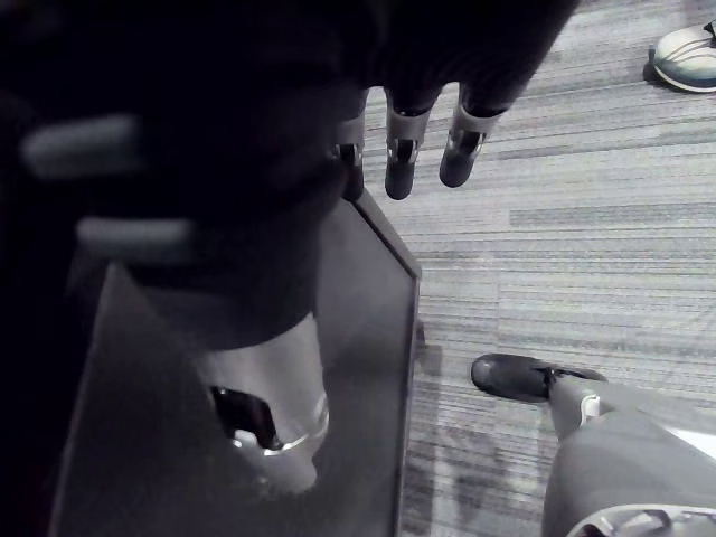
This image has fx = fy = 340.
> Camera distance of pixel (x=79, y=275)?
Pixel (x=79, y=275) sits about 61 mm away.
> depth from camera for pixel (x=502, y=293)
It's about 596 mm away.
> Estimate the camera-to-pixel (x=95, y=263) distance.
Estimated at 62 mm.
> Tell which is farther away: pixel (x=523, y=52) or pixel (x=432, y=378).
The farther one is pixel (x=432, y=378).
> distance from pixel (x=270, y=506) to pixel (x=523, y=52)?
Roughly 141 mm.
